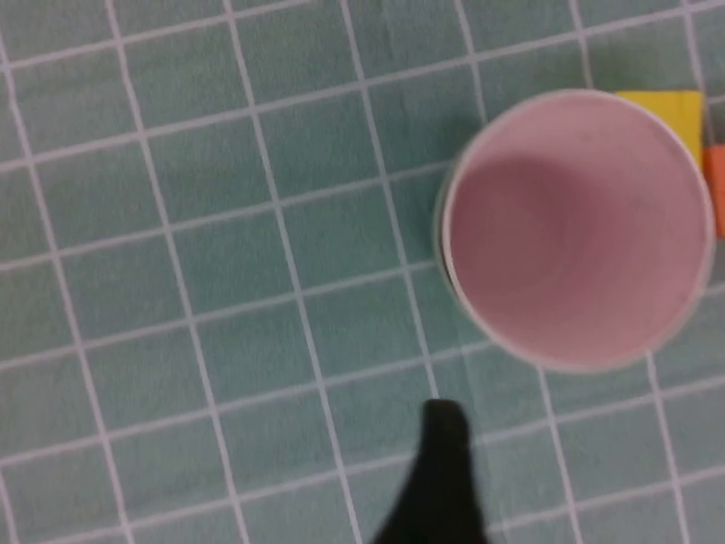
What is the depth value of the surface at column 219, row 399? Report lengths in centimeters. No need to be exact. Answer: 31
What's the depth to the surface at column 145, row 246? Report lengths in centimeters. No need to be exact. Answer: 31
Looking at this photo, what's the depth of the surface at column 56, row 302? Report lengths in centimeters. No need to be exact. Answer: 31
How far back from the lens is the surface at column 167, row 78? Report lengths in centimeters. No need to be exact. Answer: 31
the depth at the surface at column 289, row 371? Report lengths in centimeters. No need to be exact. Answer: 31
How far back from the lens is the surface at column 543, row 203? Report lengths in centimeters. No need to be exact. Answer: 31
